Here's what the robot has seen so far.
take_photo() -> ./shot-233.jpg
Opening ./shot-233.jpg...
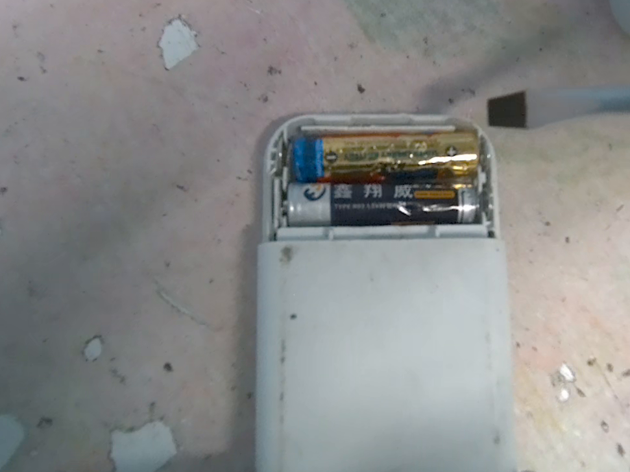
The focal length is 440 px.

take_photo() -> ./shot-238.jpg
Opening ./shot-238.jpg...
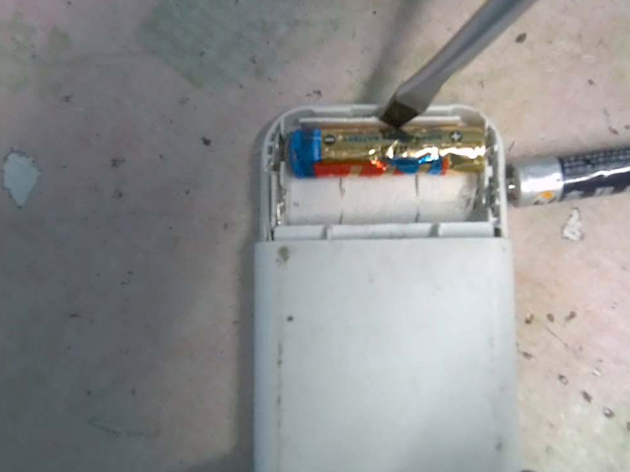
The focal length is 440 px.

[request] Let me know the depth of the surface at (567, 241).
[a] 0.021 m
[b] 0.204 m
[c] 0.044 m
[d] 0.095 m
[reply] d
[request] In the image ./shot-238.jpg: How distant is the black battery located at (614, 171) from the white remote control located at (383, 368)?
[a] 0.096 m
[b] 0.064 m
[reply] b
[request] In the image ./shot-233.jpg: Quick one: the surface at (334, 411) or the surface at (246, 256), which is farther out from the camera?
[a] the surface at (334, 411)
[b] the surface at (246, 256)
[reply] b
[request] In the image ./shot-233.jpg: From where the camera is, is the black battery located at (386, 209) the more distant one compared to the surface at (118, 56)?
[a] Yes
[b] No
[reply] b
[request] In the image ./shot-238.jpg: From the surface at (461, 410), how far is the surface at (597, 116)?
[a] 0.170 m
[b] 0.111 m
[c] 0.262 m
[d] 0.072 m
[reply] d
